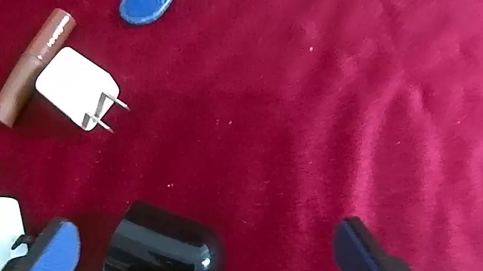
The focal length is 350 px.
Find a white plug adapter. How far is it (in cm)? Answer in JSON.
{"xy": [77, 87], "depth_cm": 15.5}
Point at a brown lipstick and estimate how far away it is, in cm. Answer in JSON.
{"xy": [35, 67], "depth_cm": 17.3}
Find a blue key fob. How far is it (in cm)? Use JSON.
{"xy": [148, 5], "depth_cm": 19.4}
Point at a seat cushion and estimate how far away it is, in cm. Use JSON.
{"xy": [328, 16], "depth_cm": 19.4}
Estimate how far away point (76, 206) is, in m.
0.157
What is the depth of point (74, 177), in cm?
16.3
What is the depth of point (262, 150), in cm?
16.6
